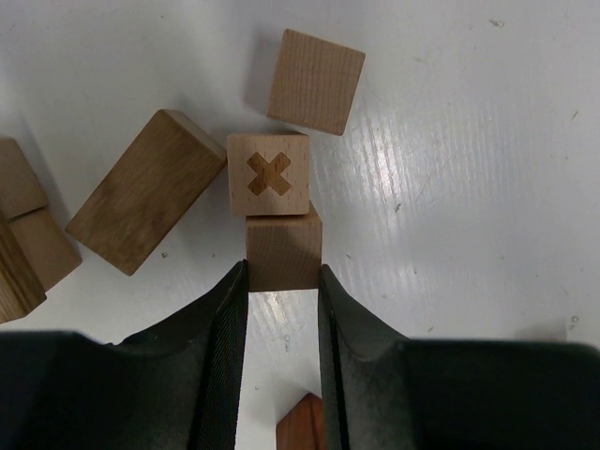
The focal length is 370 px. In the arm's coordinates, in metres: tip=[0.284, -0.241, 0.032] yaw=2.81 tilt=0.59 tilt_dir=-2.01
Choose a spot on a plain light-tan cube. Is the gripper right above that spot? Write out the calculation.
Plain light-tan cube: pixel (283, 251)
Spot straight below the gripper: (284, 270)
Error right in the image ≈ 0.000 m
Error up in the image ≈ 0.010 m
Image right, in the arm's axes = (cos(yaw), sin(yaw)) = (cos(2.81), sin(2.81)) = (-0.946, 0.326)
Image up, in the arm's axes = (-sin(yaw), cos(yaw)) = (-0.326, -0.946)
Move = error right * image right + error up * image up = 0.000 * (-0.946, 0.326) + 0.010 * (-0.326, -0.946) = (-0.003, -0.009) m
New position = tip + move = (0.284, -0.241) + (-0.003, -0.009) = (0.281, -0.250) m
Distance to move = sqrt((-0.003)^2 + (-0.009)^2) = 0.009 m
Lined up (within 0.02 m)? 0.009 < 0.02, so yes
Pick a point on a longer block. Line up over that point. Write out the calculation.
Longer block: pixel (145, 190)
Spot straight below the gripper: (284, 270)
Error right in the image ≈ -0.051 m
Error up in the image ≈ 0.034 m
Image right, in the arm's axes = (cos(yaw), sin(yaw)) = (cos(2.81), sin(2.81)) = (-0.946, 0.326)
Image up, in the arm's axes = (-sin(yaw), cos(yaw)) = (-0.326, -0.946)
Move = error right * image right + error up * image up = -0.051 * (-0.946, 0.326) + 0.034 * (-0.326, -0.946) = (0.037, -0.049) m
New position = tip + move = (0.284, -0.241) + (0.037, -0.049) = (0.321, -0.290) m
Distance to move = sqrt(0.037^2 + (-0.049)^2) = 0.061 m
Lined up already (within 0.02 m)? 0.061 >= 0.02, so no
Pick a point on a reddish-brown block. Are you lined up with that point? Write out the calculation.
Reddish-brown block: pixel (302, 427)
Spot straight below the gripper: (284, 270)
Error right in the image ≈ 0.009 m
Error up in the image ≈ -0.092 m
Image right, in the arm's axes = (cos(yaw), sin(yaw)) = (cos(2.81), sin(2.81)) = (-0.946, 0.326)
Image up, in the arm's axes = (-sin(yaw), cos(yaw)) = (-0.326, -0.946)
Move = error right * image right + error up * image up = 0.009 * (-0.946, 0.326) + (-0.092) * (-0.326, -0.946) = (0.021, 0.090) m
New position = tip + move = (0.284, -0.241) + (0.021, 0.090) = (0.305, -0.151) m
Distance to move = sqrt(0.021^2 + 0.090^2) = 0.092 m
Lined up (within 0.02 m)? 0.092 >= 0.02, so no
